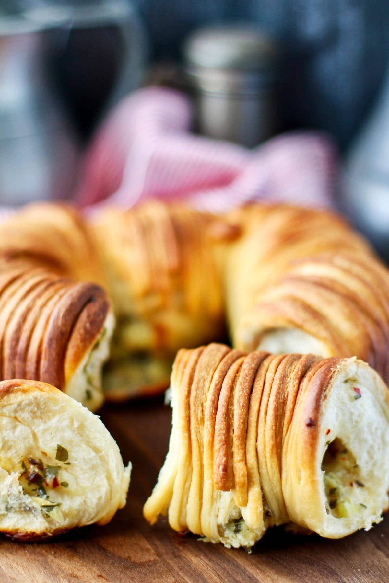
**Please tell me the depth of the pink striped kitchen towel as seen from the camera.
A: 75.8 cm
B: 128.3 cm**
A: 75.8 cm

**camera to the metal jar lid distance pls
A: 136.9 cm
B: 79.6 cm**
B: 79.6 cm

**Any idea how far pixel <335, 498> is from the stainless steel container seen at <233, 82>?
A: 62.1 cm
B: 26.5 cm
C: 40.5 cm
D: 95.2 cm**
C: 40.5 cm

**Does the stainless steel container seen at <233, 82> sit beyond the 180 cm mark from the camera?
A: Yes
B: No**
B: No

